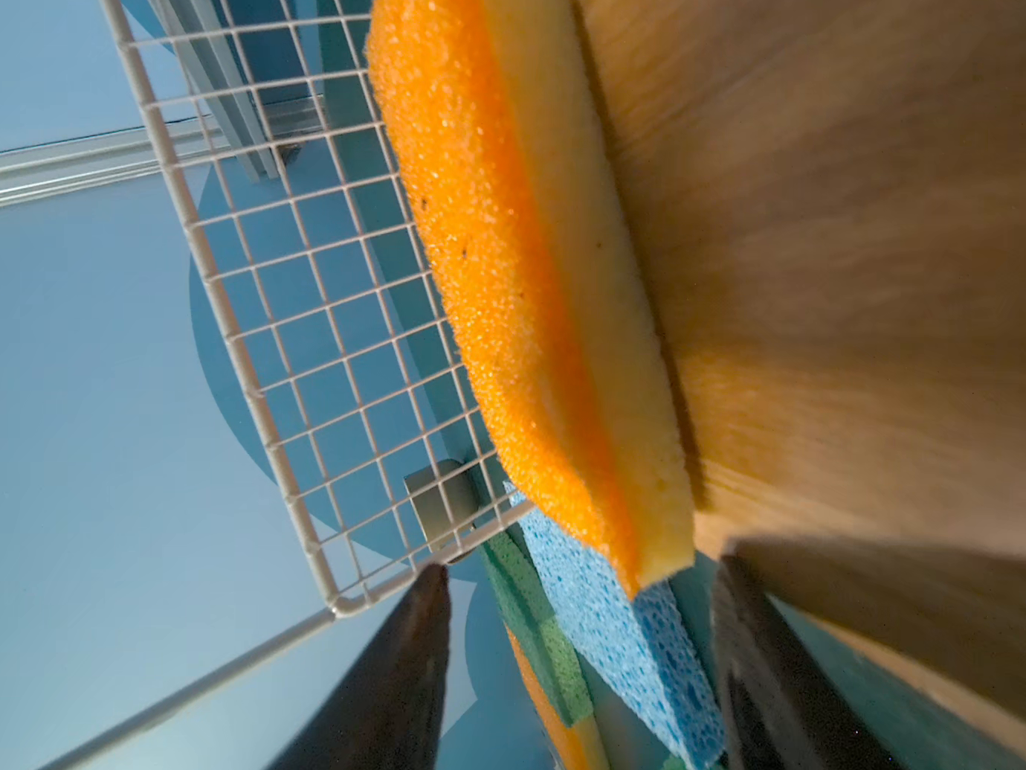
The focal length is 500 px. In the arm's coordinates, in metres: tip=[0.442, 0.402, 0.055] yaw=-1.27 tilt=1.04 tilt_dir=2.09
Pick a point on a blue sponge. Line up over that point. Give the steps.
Blue sponge: pixel (629, 636)
Going straight down, the gripper lands at: (683, 528)
Error right in the image ≈ -0.006 m
Error up in the image ≈ -0.056 m
Image right, in the arm's axes = (cos(yaw), sin(yaw)) = (cos(-1.27), sin(-1.27)) = (0.296, -0.955)
Image up, in the arm's axes = (-sin(yaw), cos(yaw)) = (0.955, 0.296)
Move = error right · image right + error up · image up = -0.006 · (0.296, -0.955) + (-0.056) · (0.955, 0.296) = (-0.055, -0.011) m
Target = tip + move = (0.442, 0.402) + (-0.055, -0.011) = (0.387, 0.391) m
Length of the move = √((-0.055)² + (-0.011)²) = 0.056 m
Already lined up (within 0.02 m)? 0.056 ≥ 0.02, so no
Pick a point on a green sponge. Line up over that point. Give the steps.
Green sponge: pixel (515, 583)
Going straight down, the gripper lands at: (683, 528)
Error right in the image ≈ -0.112 m
Error up in the image ≈ -0.220 m
Image right, in the arm's axes = (cos(yaw), sin(yaw)) = (cos(-1.27), sin(-1.27)) = (0.296, -0.955)
Image up, in the arm's axes = (-sin(yaw), cos(yaw)) = (0.955, 0.296)
Move = error right · image right + error up · image up = -0.112 · (0.296, -0.955) + (-0.220) · (0.955, 0.296) = (-0.243, 0.042) m
Target = tip + move = (0.442, 0.402) + (-0.243, 0.042) = (0.199, 0.444) m
Length of the move = √((-0.243)² + 0.042²) = 0.247 m
Already lined up (within 0.02 m)? 0.247 ≥ 0.02, so no
